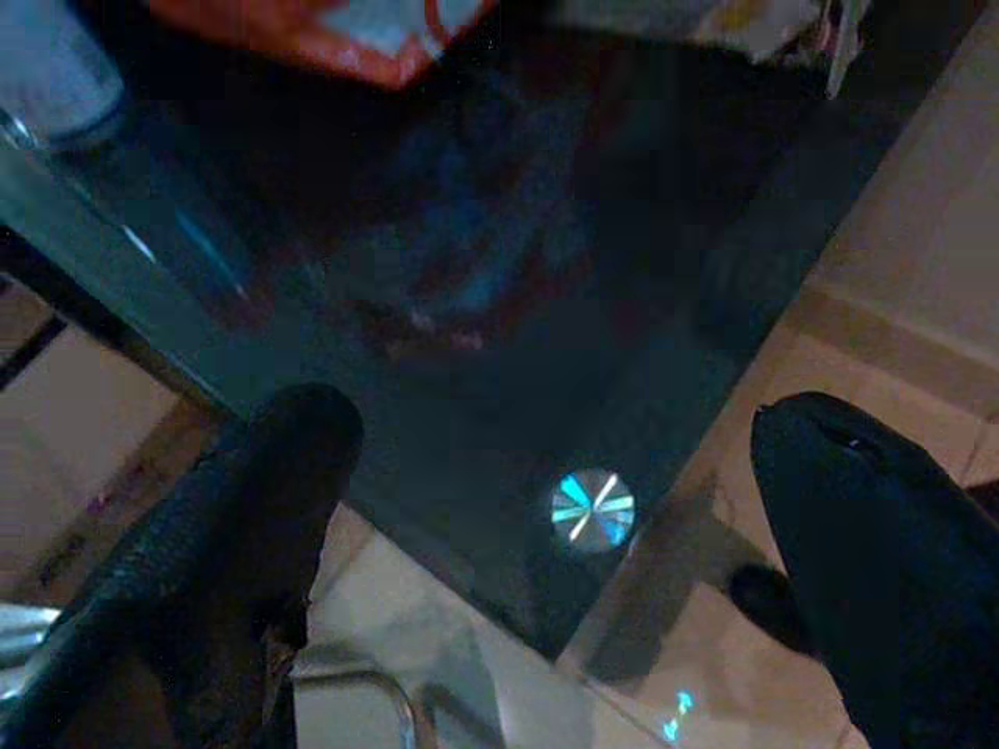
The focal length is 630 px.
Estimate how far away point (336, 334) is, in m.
0.26
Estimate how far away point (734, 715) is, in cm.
68.2
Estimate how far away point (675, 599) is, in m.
0.74
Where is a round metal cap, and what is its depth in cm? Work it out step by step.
Position in the image: (590, 498)
Edges: (551, 511), (634, 511)
Size in pixels = 634 - 551 = 83 px
Physical size ≈ 2.8 cm
Depth = focal length · physical size / size in pixels = 630 · 2.8 / 83 = 21.3 cm
